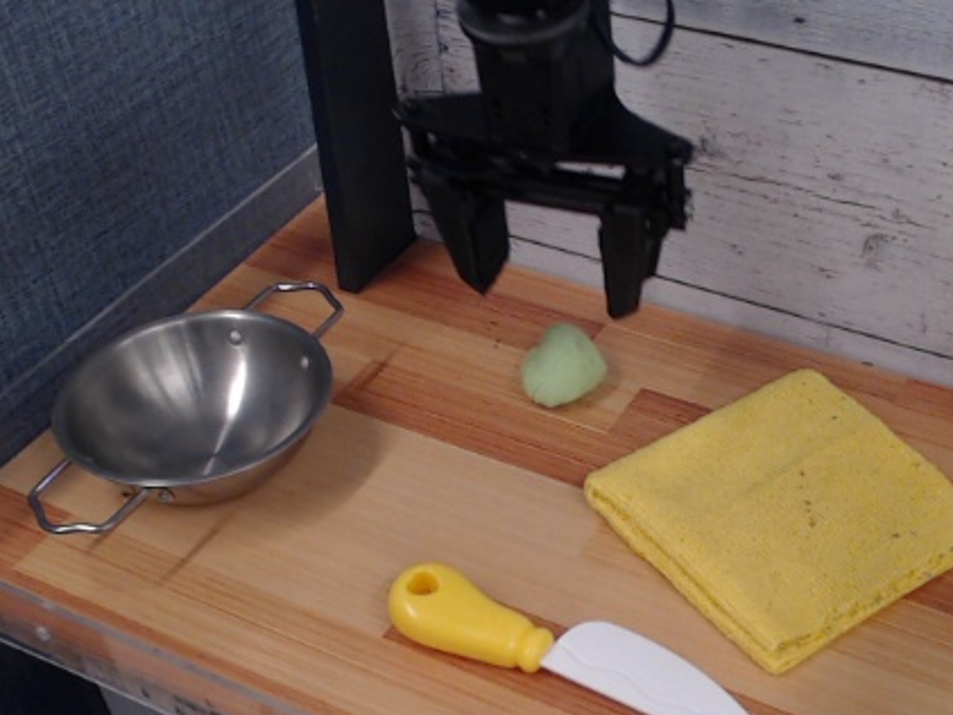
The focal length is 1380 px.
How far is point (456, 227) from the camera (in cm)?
47.5
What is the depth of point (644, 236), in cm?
45.0
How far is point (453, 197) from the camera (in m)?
0.464
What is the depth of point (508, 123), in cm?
43.4
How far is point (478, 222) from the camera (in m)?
0.484
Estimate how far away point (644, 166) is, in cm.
43.4
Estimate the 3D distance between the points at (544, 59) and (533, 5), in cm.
1.7
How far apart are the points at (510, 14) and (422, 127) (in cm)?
6.4
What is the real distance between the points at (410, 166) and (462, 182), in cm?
2.3
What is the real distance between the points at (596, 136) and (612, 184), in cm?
1.9
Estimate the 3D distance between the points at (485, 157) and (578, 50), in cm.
6.0
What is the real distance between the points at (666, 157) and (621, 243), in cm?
3.3
